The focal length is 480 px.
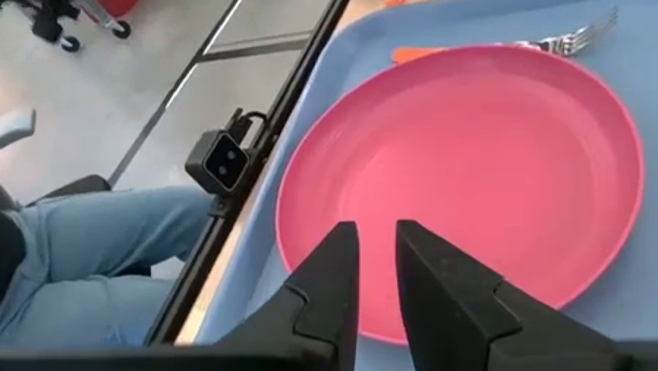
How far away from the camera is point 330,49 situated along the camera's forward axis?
19.56 inches

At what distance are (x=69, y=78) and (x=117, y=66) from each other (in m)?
0.506

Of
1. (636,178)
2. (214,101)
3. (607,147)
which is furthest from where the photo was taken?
(214,101)

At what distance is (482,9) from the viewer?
45.2 centimetres

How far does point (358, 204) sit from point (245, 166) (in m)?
0.129

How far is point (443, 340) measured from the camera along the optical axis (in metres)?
0.074

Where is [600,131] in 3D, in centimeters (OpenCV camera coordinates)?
(18.2, -3.6, 30.6)

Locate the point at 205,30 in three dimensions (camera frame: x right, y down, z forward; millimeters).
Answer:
(-752, -953, 2841)

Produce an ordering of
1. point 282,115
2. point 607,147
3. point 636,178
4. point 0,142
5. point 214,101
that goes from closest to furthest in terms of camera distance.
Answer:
1. point 636,178
2. point 607,147
3. point 282,115
4. point 0,142
5. point 214,101

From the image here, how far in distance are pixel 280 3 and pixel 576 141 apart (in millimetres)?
2569

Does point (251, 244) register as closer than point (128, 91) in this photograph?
Yes

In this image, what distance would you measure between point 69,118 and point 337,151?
9.851 feet

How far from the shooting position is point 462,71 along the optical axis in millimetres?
397

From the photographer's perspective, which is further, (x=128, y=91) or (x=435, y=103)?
(x=128, y=91)

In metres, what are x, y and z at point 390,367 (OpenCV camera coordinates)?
(0.038, 0.112, 0.291)

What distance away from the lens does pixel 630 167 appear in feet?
0.887

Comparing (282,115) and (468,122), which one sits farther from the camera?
(282,115)

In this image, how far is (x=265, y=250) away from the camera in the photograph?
0.382 metres

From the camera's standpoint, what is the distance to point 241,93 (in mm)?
2230

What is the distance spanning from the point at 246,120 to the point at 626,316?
1.147 ft

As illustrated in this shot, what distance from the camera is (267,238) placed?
1.264 feet

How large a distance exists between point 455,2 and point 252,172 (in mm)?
264

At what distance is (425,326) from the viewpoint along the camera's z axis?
0.268ft
